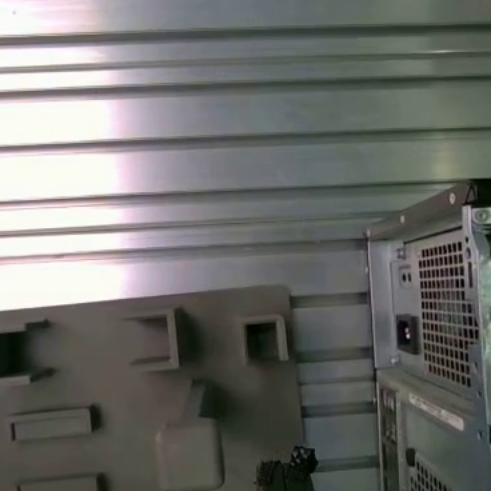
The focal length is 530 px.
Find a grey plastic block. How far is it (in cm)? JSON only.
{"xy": [68, 423], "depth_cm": 35.6}
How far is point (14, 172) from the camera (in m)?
0.375
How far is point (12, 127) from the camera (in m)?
0.376
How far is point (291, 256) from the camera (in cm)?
38.3
